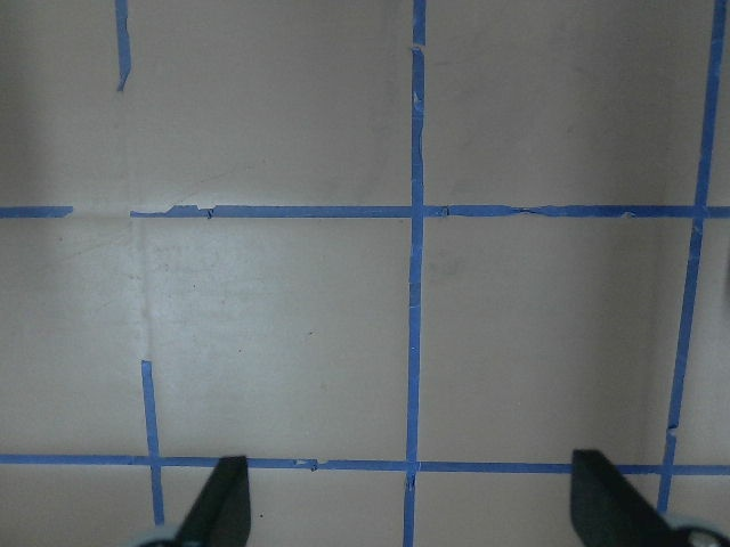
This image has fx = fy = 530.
Query: Depth to the surface at (32, 440), please.
Result: About 19.9 inches.
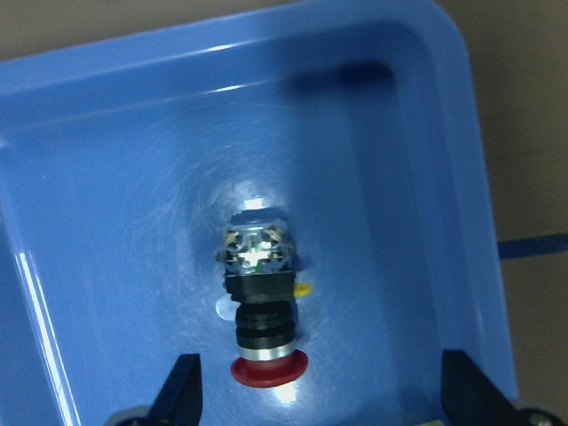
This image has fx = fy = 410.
Query: Depth to the surface at (293, 221), please.
Result: About 8.5 inches.
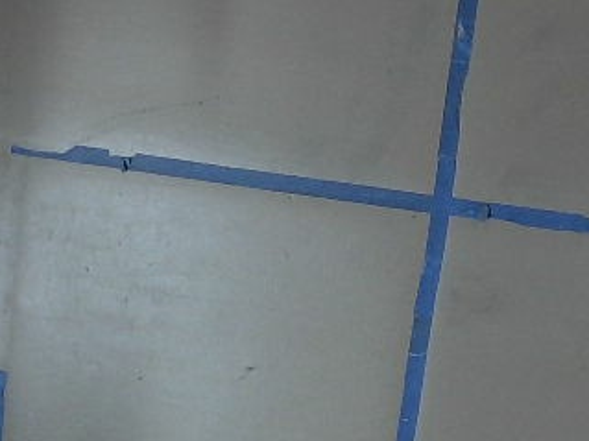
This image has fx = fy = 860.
Query: Depth to the surface at (106, 262), please.
Result: About 19.7 inches.
